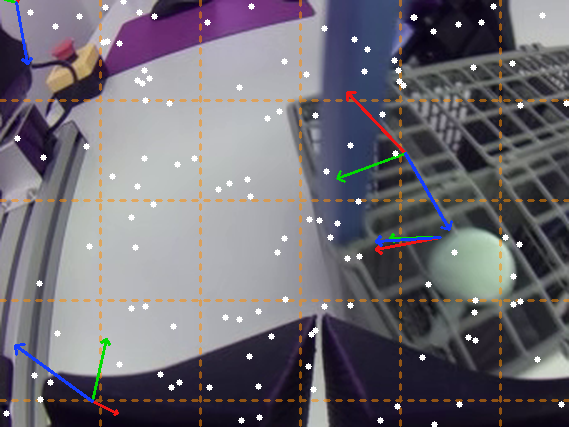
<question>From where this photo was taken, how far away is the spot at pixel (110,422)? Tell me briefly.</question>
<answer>Maybe 0.038 m.</answer>
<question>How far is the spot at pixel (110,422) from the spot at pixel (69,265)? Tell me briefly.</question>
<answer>They're about 0.319 m apart.</answer>
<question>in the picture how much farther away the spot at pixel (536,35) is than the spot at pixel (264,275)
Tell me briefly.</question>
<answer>Roughly 0.149 m farther from the camera.</answer>
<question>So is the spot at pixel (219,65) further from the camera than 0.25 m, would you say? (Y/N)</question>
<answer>Y</answer>
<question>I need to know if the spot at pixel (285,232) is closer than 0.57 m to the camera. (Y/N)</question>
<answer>Y</answer>
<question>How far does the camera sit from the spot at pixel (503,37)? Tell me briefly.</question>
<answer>0.196 m.</answer>
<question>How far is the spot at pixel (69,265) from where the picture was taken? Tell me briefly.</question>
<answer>It's 0.304 m away.</answer>
